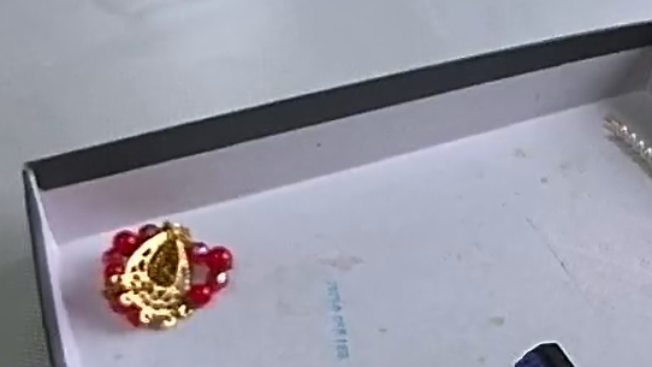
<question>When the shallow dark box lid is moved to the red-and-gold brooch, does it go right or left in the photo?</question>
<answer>left</answer>
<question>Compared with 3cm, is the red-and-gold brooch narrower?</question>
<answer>no</answer>
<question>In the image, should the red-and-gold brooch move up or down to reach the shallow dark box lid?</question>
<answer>up</answer>
